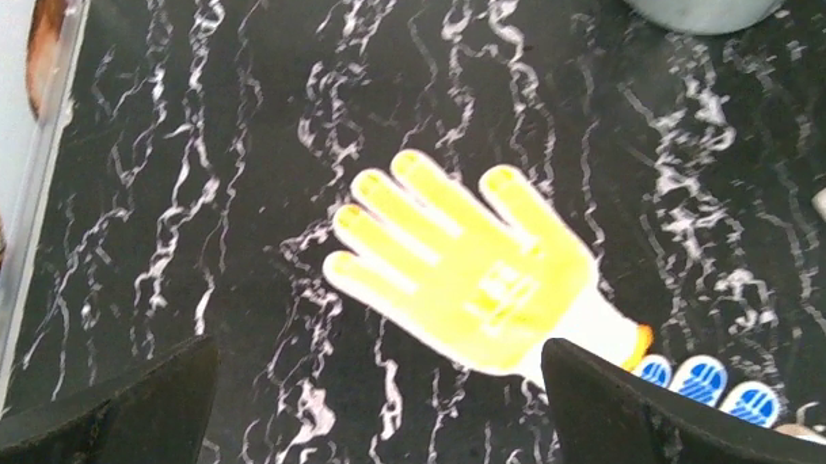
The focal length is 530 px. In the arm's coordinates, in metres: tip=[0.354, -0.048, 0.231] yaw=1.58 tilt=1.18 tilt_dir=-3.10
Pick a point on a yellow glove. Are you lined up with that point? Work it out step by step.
Yellow glove: pixel (480, 284)
Spot straight below the gripper: (404, 409)
Offset right in the picture ≈ 0.055 m
Offset up in the picture ≈ 0.085 m
Picture right, in the arm's axes = (cos(yaw), sin(yaw)) = (cos(1.58), sin(1.58)) = (-0.009, 1.000)
Picture up, in the arm's axes = (-sin(yaw), cos(yaw)) = (-1.000, -0.009)
Move = offset right · picture right + offset up · picture up = 0.055 · (-0.009, 1.000) + 0.085 · (-1.000, -0.009) = (-0.085, 0.054) m
New position = tip + move = (0.354, -0.048) + (-0.085, 0.054) = (0.269, 0.006) m
Length of the move = √((-0.085)² + 0.054²) = 0.101 m
Lined up (within 0.02 m)? 0.101 ≥ 0.02, so no
